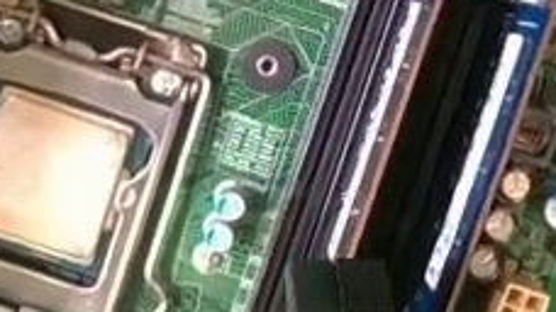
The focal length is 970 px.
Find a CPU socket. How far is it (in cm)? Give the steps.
Location: (71, 145)
Endpoints: (20, 306), (106, 14)
Size in the image = √((106 - 20)² + (306 - 14)²) = 304 px
Actual size ≈ 6.7 cm
Depth = focal length · actual size / size in the image = 970 · 6.7 / 304 = 21.4 cm
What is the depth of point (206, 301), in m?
0.21
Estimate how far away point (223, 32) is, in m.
0.21
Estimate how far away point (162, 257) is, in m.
0.21
